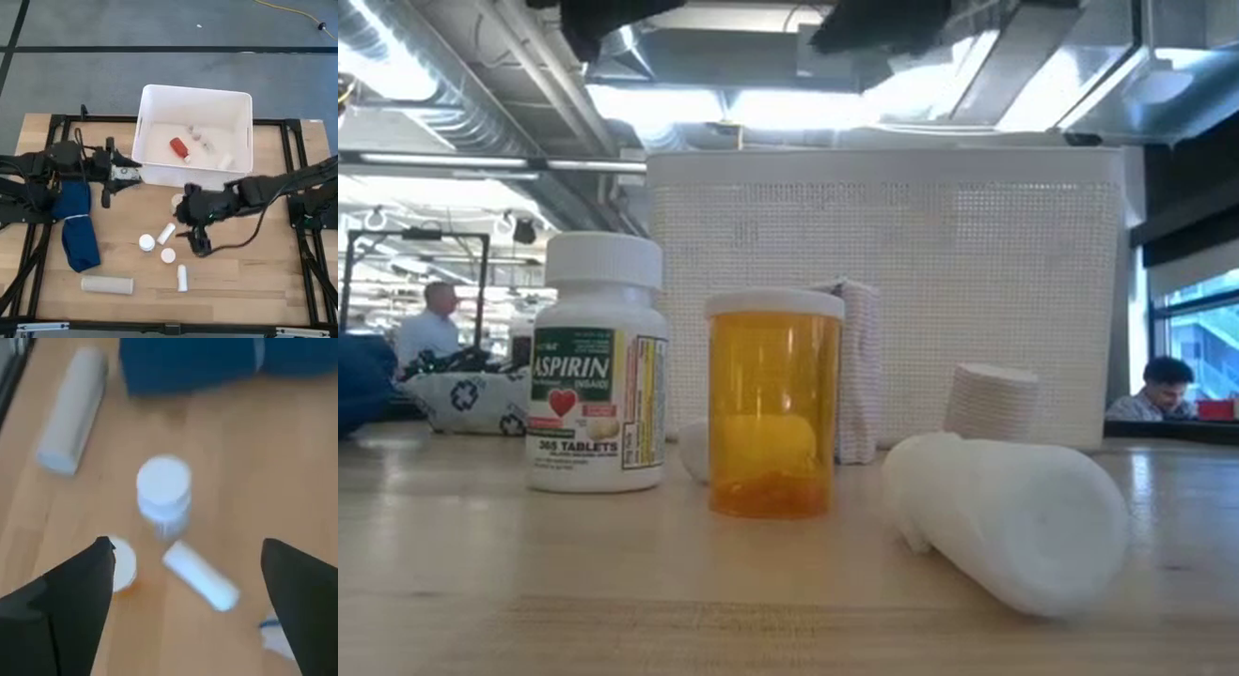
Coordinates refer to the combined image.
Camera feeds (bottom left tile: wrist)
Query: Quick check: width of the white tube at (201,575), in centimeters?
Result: 2.8 cm
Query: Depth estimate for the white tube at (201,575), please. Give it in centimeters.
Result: 28.9 cm
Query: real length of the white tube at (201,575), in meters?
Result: 0.081 m
